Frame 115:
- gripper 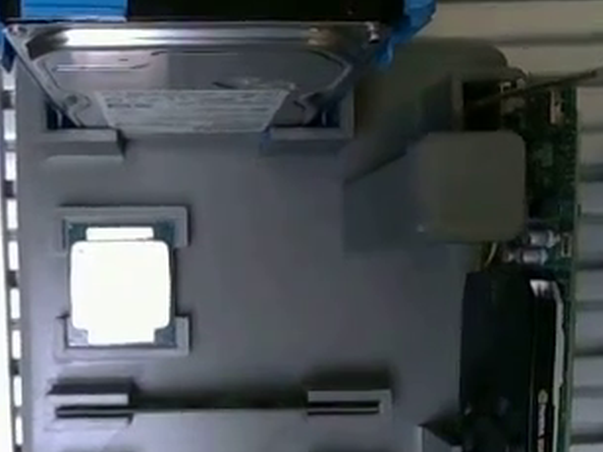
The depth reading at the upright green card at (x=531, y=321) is 28.3 centimetres.
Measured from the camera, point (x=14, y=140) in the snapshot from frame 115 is 33.6 centimetres away.
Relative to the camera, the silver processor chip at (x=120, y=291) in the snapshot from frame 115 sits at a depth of 31.7 centimetres.
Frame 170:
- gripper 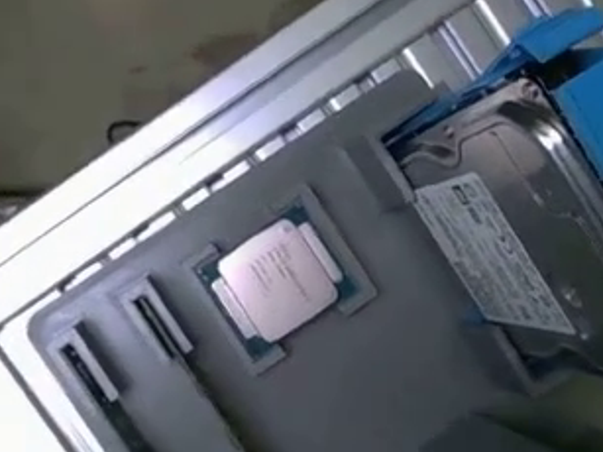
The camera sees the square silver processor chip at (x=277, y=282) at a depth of 32.5 centimetres.
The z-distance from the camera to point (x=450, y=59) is 36.9 centimetres.
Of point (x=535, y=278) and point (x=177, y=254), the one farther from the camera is point (x=177, y=254).
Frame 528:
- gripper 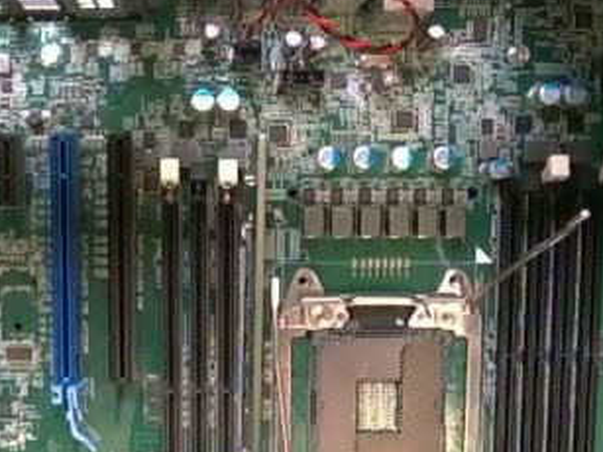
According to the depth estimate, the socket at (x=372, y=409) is 29.3 centimetres from the camera.
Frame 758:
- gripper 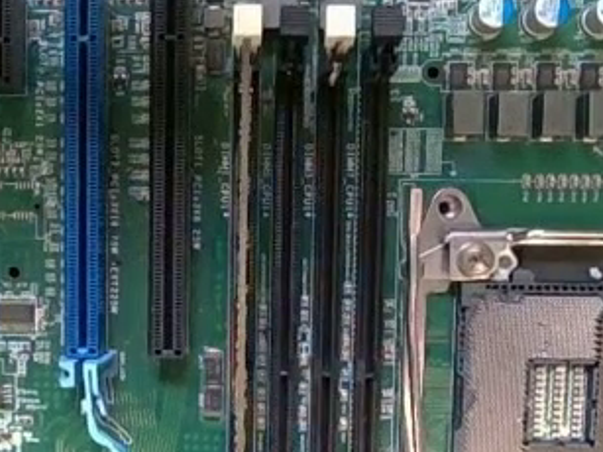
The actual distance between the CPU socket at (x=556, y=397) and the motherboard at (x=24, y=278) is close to 13.5 centimetres.
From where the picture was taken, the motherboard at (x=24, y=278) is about 18.7 centimetres away.
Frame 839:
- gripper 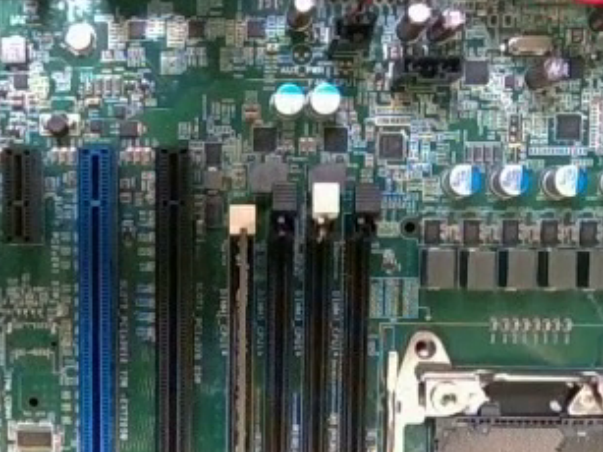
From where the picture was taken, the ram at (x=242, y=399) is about 20.8 centimetres away.
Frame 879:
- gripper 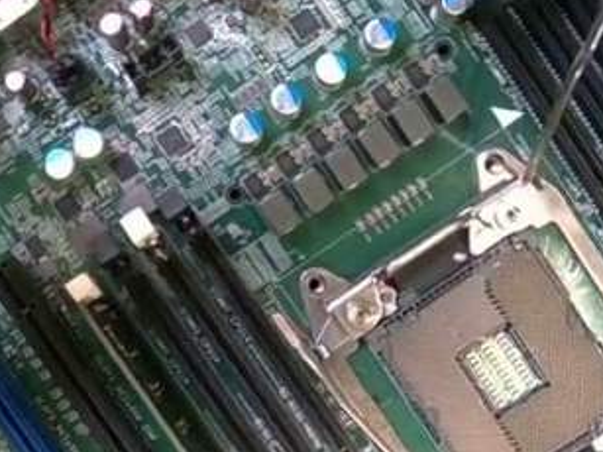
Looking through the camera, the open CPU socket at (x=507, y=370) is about 21.6 centimetres away.
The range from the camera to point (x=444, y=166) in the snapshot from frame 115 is 21.4 centimetres.
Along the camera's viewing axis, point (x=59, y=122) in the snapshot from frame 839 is 20.3 centimetres out.
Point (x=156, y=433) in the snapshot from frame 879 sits 20.8 centimetres from the camera.
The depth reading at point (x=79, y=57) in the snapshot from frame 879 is 19.2 centimetres.
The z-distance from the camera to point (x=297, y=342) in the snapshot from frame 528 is 29.0 centimetres.
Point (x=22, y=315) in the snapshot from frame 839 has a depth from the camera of 20.5 centimetres.
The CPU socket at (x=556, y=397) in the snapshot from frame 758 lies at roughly 19.7 centimetres from the camera.
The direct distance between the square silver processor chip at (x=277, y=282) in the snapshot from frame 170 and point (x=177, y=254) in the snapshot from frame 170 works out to 4.5 centimetres.
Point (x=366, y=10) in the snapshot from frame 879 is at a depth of 21.5 centimetres.
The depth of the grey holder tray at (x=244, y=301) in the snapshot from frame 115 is 33.8 centimetres.
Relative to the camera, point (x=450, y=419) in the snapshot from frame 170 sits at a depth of 34.7 centimetres.
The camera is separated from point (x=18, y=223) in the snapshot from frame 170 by 33.0 centimetres.
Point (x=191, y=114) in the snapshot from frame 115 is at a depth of 28.0 centimetres.
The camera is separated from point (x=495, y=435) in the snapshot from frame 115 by 30.0 centimetres.
